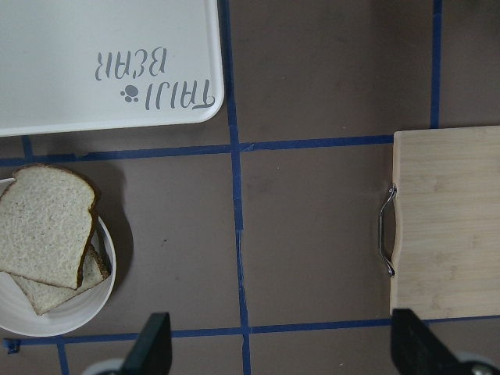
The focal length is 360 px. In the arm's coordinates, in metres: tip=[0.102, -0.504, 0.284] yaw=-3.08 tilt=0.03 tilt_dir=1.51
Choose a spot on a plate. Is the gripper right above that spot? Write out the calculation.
Plate: pixel (19, 319)
Spot straight below the gripper: (263, 205)
Offset right in the picture ≈ -0.308 m
Offset up in the picture ≈ -0.141 m
Picture right, in the arm's axes = (cos(yaw), sin(yaw)) = (cos(-3.08), sin(-3.08)) = (-0.998, -0.062)
Picture up, in the arm's axes = (-sin(yaw), cos(yaw)) = (0.062, -0.998)
Move = offset right × picture right + offset up × picture up = -0.308 × (-0.998, -0.062) + (-0.141) × (0.062, -0.998) = (0.299, 0.160) m
Goal = tip + move = (0.102, -0.504) + (0.299, 0.160) = (0.401, -0.344) m
Distance to move = √(0.299² + 0.160²) = 0.339 m
Lined up (within 0.02 m)? 0.339 ≥ 0.02, so no
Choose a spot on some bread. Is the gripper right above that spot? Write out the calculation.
Bread: pixel (48, 214)
Spot straight below the gripper: (263, 205)
Offset right in the picture ≈ -0.238 m
Offset up in the picture ≈ 0.002 m
Picture right, in the arm's axes = (cos(yaw), sin(yaw)) = (cos(-3.08), sin(-3.08)) = (-0.998, -0.062)
Picture up, in the arm's axes = (-sin(yaw), cos(yaw)) = (0.062, -0.998)
Move = offset right × picture right + offset up × picture up = -0.238 × (-0.998, -0.062) + 0.002 × (0.062, -0.998) = (0.238, 0.013) m
Goal = tip + move = (0.102, -0.504) + (0.238, 0.013) = (0.340, -0.491) m
Distance to move = √(0.238² + 0.013²) = 0.238 m
Lined up (within 0.02 m)? 0.238 ≥ 0.02, so no
